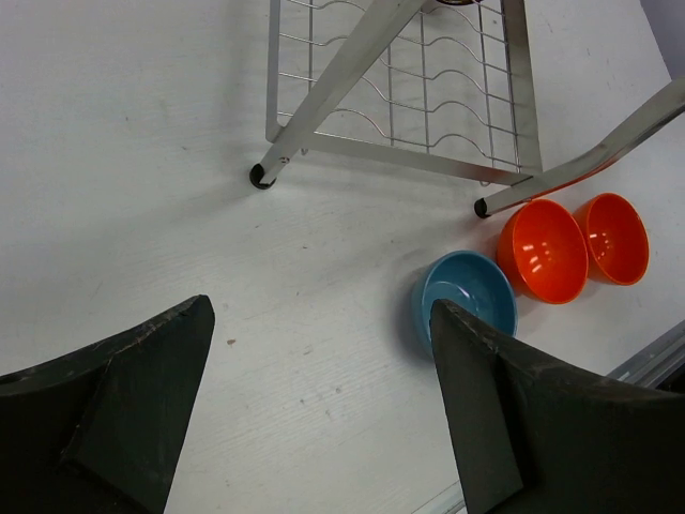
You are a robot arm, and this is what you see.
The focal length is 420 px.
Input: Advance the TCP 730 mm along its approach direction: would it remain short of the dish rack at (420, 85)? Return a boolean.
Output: False
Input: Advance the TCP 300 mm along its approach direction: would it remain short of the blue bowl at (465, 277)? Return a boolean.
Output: False
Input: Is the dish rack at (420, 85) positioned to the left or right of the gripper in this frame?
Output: Right.
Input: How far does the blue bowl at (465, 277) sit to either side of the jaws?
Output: Right 139 mm.
